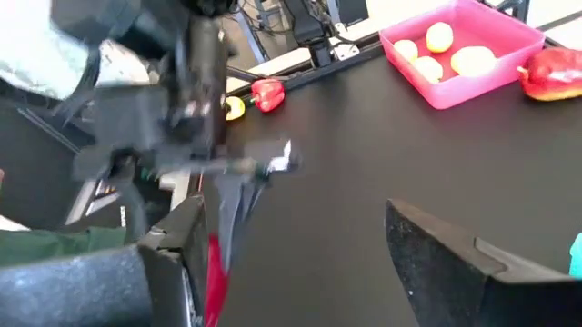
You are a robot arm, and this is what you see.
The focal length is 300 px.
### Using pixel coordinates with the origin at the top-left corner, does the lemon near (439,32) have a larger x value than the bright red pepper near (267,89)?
Yes.

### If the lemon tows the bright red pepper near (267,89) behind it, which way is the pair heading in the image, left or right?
Right.

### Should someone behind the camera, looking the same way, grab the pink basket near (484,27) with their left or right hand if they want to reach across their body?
Left.

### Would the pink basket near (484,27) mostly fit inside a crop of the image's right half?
Yes.

